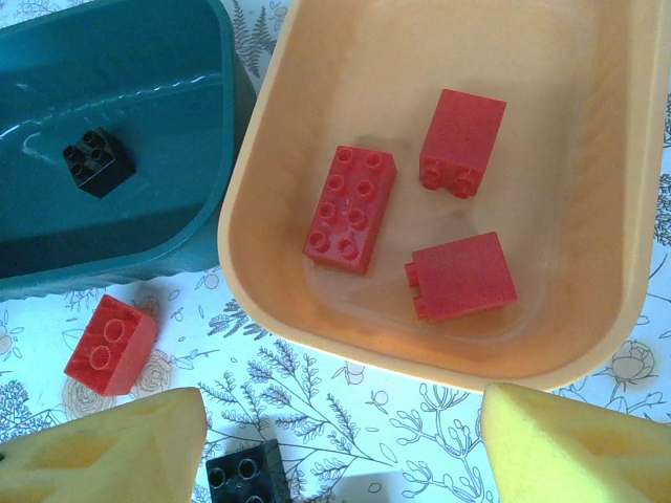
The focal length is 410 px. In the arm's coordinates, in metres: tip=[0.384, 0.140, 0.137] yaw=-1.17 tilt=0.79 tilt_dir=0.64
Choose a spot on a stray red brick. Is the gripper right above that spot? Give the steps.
Stray red brick: pixel (110, 344)
Going straight down, the gripper lands at: (399, 395)
Gap right in the image ≈ -0.154 m
Gap up in the image ≈ 0.029 m
Image right, in the arm's axes = (cos(yaw), sin(yaw)) = (cos(-1.17), sin(-1.17)) = (0.390, -0.921)
Image up, in the arm's axes = (-sin(yaw), cos(yaw)) = (0.921, 0.390)
Move = gap right · image right + gap up · image up = -0.154 · (0.390, -0.921) + 0.029 · (0.921, 0.390) = (-0.033, 0.153) m
New position = tip + move = (0.384, 0.140) + (-0.033, 0.153) = (0.351, 0.293) m
Length of the move = √((-0.033)² + 0.153²) = 0.157 m
Lined up (within 0.02 m)? 0.157 ≥ 0.02, so no
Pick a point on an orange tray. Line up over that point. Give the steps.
Orange tray: pixel (587, 210)
Going straight down, the gripper lands at: (399, 395)
Gap right in the image ≈ 0.096 m
Gap up in the image ≈ 0.080 m
Image right, in the arm's axes = (cos(yaw), sin(yaw)) = (cos(-1.17), sin(-1.17)) = (0.390, -0.921)
Image up, in the arm's axes = (-sin(yaw), cos(yaw)) = (0.921, 0.390)
Move = gap right · image right + gap up · image up = 0.096 · (0.390, -0.921) + 0.080 · (0.921, 0.390) = (0.111, -0.057) m
New position = tip + move = (0.384, 0.140) + (0.111, -0.057) = (0.495, 0.083) m
Length of the move = √(0.111² + (-0.057)²) = 0.125 m
Lined up already (within 0.02 m)? 0.125 ≥ 0.02, so no
